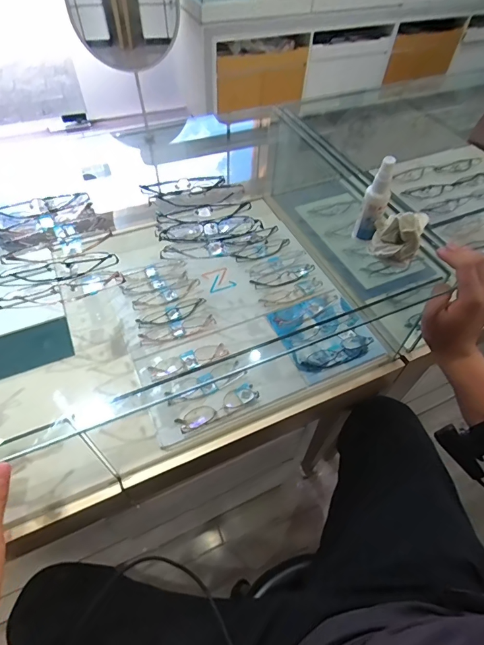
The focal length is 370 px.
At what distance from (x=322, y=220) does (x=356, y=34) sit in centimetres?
191.3

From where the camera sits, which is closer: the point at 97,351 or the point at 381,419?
the point at 97,351

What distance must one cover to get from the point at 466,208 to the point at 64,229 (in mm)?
942

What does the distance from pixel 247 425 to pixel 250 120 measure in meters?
2.590

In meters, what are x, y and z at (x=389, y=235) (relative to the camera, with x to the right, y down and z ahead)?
(0.187, -0.111, 0.473)

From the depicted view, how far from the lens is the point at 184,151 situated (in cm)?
257.0

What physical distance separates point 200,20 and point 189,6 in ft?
0.255

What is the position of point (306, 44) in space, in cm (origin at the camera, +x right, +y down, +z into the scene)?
(36.7, -157.1, 210.6)

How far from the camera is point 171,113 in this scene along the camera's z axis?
7.503ft

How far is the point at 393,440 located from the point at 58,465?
0.571 meters

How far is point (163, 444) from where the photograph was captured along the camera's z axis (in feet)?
1.828

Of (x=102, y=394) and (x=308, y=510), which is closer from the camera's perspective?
(x=102, y=394)

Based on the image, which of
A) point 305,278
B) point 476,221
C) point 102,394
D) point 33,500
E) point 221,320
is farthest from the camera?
point 476,221

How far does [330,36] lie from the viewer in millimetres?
2222

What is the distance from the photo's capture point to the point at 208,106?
219.9 centimetres

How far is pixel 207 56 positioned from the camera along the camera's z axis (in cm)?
191.4

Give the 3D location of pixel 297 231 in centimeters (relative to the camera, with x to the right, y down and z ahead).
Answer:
(13.1, -21.4, 87.9)

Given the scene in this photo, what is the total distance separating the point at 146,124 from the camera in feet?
7.602

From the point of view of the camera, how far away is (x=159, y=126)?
2.355 m

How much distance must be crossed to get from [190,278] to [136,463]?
354 mm

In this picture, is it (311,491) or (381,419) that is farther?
(311,491)

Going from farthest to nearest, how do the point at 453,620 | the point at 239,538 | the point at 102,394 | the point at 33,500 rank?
the point at 239,538, the point at 102,394, the point at 33,500, the point at 453,620

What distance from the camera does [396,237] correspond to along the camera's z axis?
0.474 meters
